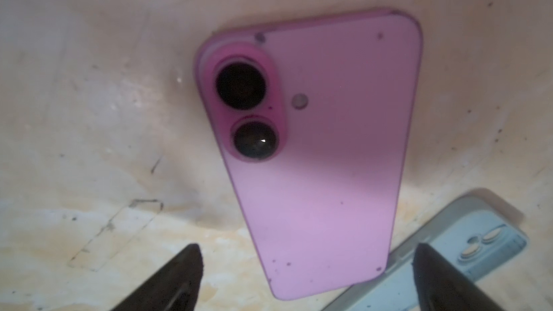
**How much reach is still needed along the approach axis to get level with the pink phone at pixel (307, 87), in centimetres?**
1.0

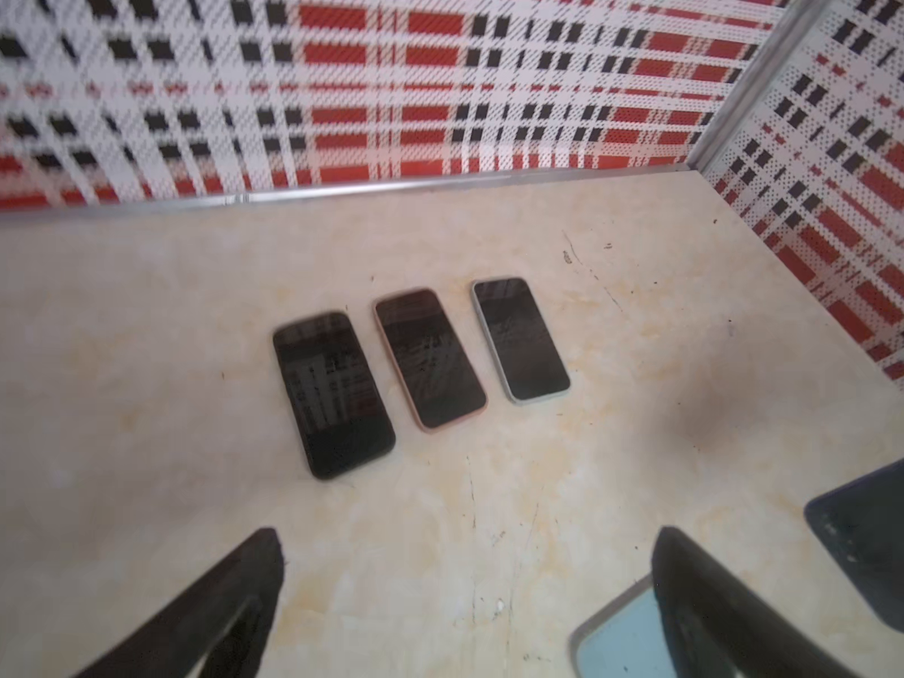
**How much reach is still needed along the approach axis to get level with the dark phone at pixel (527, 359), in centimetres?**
29.5

